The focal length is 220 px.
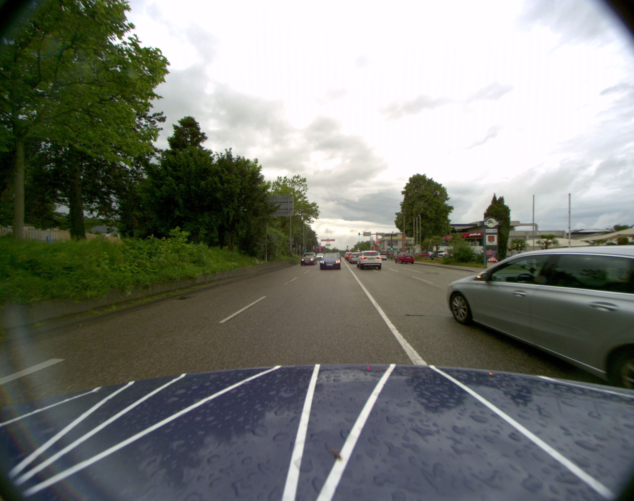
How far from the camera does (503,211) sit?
21.8 m

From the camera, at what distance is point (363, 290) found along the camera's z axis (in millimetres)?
9561

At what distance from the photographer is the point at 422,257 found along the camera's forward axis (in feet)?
121

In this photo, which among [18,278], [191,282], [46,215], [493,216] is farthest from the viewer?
[493,216]

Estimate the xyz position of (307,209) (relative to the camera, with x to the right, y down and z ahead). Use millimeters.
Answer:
(-1646, -6361, 32863)

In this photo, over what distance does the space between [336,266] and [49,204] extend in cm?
2097

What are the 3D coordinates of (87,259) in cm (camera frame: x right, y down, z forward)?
(-701, 20, 678)

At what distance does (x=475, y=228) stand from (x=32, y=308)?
77964 millimetres

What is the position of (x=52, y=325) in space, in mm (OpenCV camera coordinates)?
(-6019, 1637, 5036)

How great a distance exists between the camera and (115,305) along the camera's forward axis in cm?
646

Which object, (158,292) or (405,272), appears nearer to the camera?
(158,292)

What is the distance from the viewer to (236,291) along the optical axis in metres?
9.92

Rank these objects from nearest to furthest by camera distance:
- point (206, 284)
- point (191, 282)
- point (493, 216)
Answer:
1. point (191, 282)
2. point (206, 284)
3. point (493, 216)

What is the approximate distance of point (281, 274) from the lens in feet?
55.2

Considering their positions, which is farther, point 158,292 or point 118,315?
point 158,292

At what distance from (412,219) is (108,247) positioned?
4706 cm

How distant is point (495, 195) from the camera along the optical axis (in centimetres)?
2337

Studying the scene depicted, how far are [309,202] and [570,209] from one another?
25027 millimetres

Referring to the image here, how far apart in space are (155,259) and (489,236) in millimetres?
26657

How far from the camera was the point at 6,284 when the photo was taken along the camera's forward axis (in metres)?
4.91

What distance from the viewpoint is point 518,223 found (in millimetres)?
58230

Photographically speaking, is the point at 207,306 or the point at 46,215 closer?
the point at 207,306

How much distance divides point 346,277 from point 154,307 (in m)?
9.85
